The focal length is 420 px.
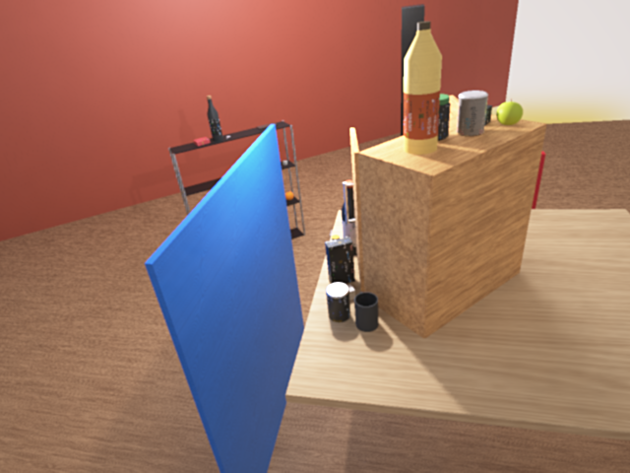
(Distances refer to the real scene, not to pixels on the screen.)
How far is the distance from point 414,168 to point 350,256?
0.508 metres

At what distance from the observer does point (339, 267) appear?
1484 mm

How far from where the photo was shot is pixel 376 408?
108.7 centimetres

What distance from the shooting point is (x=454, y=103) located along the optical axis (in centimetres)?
156.3

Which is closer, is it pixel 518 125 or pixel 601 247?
pixel 518 125

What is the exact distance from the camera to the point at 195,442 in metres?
1.972

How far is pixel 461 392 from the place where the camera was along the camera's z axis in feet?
3.582

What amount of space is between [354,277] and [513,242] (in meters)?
0.530

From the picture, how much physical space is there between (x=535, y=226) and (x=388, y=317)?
0.820 meters

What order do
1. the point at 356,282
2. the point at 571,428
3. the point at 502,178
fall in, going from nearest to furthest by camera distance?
1. the point at 571,428
2. the point at 502,178
3. the point at 356,282

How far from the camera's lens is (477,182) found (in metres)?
1.125

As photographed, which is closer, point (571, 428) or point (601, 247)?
point (571, 428)

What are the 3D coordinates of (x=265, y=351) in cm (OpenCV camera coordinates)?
(-21.2, 48.9, 178.0)

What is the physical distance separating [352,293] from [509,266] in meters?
0.525

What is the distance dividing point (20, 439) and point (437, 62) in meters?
2.526

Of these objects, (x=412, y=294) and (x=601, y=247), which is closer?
(x=412, y=294)

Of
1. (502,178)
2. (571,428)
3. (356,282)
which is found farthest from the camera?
(356,282)

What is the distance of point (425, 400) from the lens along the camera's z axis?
108.0 centimetres

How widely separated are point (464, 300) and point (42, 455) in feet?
6.835

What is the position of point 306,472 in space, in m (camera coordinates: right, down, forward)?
(-0.037, 1.017, 1.810)

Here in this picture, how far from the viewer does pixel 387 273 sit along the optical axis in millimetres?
1289

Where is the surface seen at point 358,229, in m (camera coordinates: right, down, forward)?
(0.136, -0.023, 1.314)

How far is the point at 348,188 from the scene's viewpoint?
156.0 centimetres
